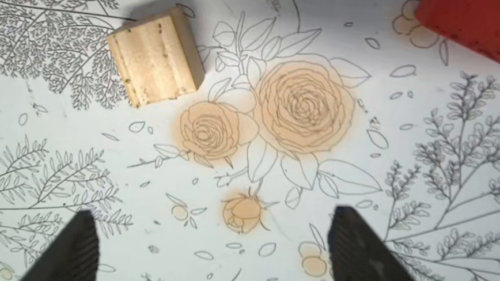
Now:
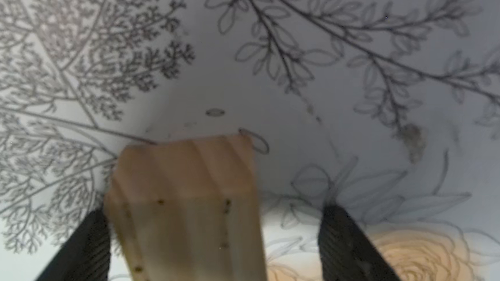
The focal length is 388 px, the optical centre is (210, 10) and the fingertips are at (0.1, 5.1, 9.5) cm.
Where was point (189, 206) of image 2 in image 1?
[142, 31]
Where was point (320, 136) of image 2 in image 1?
[219, 0]
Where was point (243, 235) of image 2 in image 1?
[173, 47]
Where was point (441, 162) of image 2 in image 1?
[293, 7]
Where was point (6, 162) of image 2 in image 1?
[68, 45]
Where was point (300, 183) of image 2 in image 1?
[218, 36]
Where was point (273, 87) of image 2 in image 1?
out of view
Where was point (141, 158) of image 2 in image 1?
[129, 27]
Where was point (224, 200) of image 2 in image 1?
[157, 24]
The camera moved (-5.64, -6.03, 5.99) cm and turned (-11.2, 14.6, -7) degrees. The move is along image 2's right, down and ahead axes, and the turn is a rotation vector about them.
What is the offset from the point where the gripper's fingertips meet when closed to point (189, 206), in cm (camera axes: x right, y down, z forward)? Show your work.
Same point in image 1: (142, 31)
Lens distortion: small
Corrected for the turn = (142, 31) rotated by (11.2, -14.6, 7) degrees = (34, -63)
Disparity in y = -63 − 206 = -269 px
Pixels from centre = -63 − 10 = -73 px
Depth = (focal length × move down − pixels from centre × move ahead) ÷ disparity = (388 × (-6.03) − (-73) × 5.99) ÷ (-269) = (-2339.64 − (-437.27)) ÷ (-269) = -1902.37 ÷ (-269) = 7.1 cm
Right of the camera ≈ -0.4 cm
Down from the camera ≈ 3.3 cm
From the fingertips = (right, down, depth) − fingertips = (-0.4, 3.3, 7.1) − (0.1, 5.1, 9.5) = (-0.5, -1.8, -2.4) cm
Would the fingertips close on that exact spot? no
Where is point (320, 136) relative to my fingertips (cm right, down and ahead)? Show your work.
Same point in image 1: (219, 0)
Lens distortion: small
Corrected for the turn = (219, 0) rotated by (11.2, -14.6, 7) degrees = (123, -84)
Disparity in y = -84 − 136 = -220 px
Pixels from centre = -84 − 10 = -94 px
Depth = (focal length × move down − pixels from centre × move ahead) ÷ disparity = (388 × (-6.03) − (-94) × 5.99) ÷ (-220) = (-2339.64 − (-563.06)) ÷ (-220) = -1776.58 ÷ (-220) = 8.1 cm
Right of the camera = (x − centre x) × depth ÷ focal length = (320 − 210) × 8.1 ÷ 388 = 2.3 cm
Down from the camera = (y − centre y) × depth ÷ focal length = (136 − 10) × 8.1 ÷ 388 = 2.6 cm
From the fingertips = (right, down, depth) − fingertips = (2.3, 2.6, 8.1) − (0.1, 5.1, 9.5) = (2.2, -2.5, -1.4) cm
Would the fingertips close on that exact spot? no
